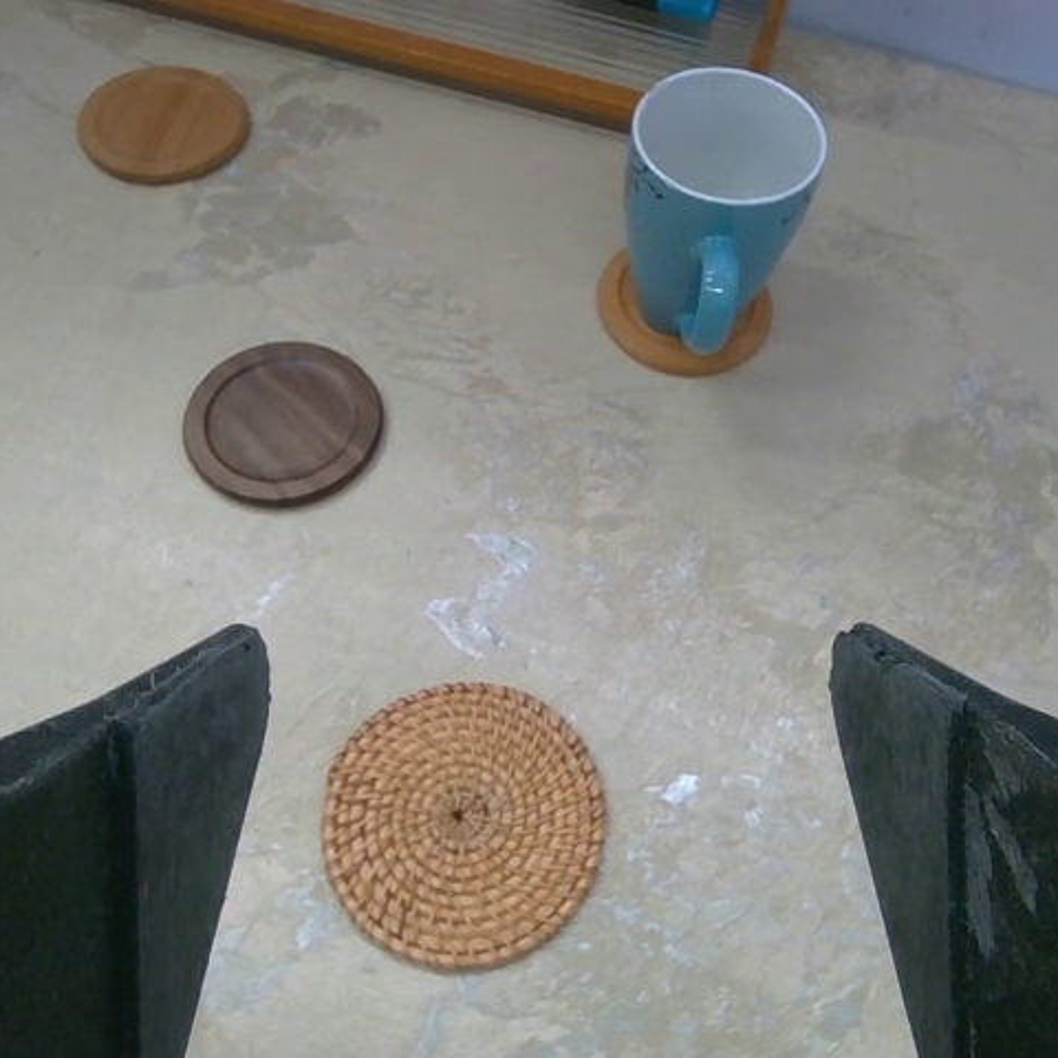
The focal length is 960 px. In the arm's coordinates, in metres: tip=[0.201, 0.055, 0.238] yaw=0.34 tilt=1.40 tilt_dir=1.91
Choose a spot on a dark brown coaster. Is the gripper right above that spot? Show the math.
Dark brown coaster: pixel (285, 413)
Going straight down, the gripper lands at: (531, 889)
Offset right in the image ≈ -0.118 m
Offset up in the image ≈ 0.207 m
Image right, in the arm's axes = (cos(yaw), sin(yaw)) = (cos(0.34), sin(0.34)) = (0.943, 0.333)
Image up, in the arm's axes = (-sin(yaw), cos(yaw)) = (-0.333, 0.943)
Move = offset right × image right + offset up × image up = -0.118 × (0.943, 0.333) + 0.207 × (-0.333, 0.943) = (-0.180, 0.156) m
New position = tip + move = (0.201, 0.055) + (-0.180, 0.156) = (0.021, 0.211) m
Distance to move = √((-0.180)² + 0.156²) = 0.238 m
Lined up (within 0.02 m)? 0.238 ≥ 0.02, so no
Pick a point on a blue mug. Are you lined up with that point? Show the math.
Blue mug: pixel (726, 155)
Going straight down, the gripper lands at: (531, 889)
Offset right in the image ≈ 0.082 m
Offset up in the image ≈ 0.307 m
Image right, in the arm's axes = (cos(yaw), sin(yaw)) = (cos(0.34), sin(0.34)) = (0.943, 0.333)
Image up, in the arm's axes = (-sin(yaw), cos(yaw)) = (-0.333, 0.943)
Move = offset right × image right + offset up × image up = 0.082 × (0.943, 0.333) + 0.307 × (-0.333, 0.943) = (-0.025, 0.317) m
New position = tip + move = (0.201, 0.055) + (-0.025, 0.317) = (0.176, 0.372) m
Distance to move = √((-0.025)² + 0.317²) = 0.318 m
Lined up (within 0.02 m)? 0.318 ≥ 0.02, so no
